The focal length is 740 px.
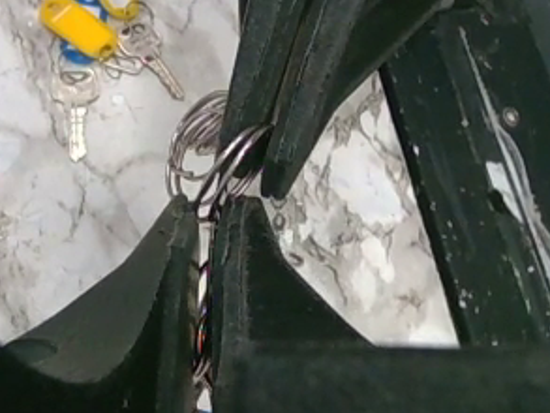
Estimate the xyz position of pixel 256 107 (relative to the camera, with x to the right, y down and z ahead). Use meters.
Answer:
(-0.004, -0.019, 0.140)

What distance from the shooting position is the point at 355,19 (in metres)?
0.14

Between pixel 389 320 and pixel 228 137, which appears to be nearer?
pixel 228 137

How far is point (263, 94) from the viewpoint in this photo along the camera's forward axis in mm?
139

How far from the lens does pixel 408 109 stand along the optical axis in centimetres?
45.2

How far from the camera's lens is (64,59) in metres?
0.39

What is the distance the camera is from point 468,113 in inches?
18.37

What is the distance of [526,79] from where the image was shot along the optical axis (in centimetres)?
49.0

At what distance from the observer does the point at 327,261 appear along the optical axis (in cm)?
40.0

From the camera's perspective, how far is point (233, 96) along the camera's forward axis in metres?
0.14

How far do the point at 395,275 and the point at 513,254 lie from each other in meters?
0.08

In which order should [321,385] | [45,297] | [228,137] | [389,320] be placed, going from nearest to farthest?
[321,385] → [228,137] → [45,297] → [389,320]

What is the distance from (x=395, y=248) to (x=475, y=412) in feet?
1.27

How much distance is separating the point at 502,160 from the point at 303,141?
34.7 centimetres

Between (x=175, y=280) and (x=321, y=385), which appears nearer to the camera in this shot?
(x=321, y=385)

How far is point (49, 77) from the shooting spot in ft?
1.25

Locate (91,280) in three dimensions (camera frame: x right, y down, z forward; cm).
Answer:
(-8.8, 3.5, 35.5)

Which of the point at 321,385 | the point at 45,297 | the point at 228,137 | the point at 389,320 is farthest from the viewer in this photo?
the point at 389,320

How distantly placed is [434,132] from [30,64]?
0.788ft

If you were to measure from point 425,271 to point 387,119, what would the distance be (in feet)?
0.31

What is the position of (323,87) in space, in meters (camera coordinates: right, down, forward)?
(0.009, -0.023, 0.139)

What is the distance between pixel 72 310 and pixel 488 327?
36.3 cm

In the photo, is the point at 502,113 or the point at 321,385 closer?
the point at 321,385
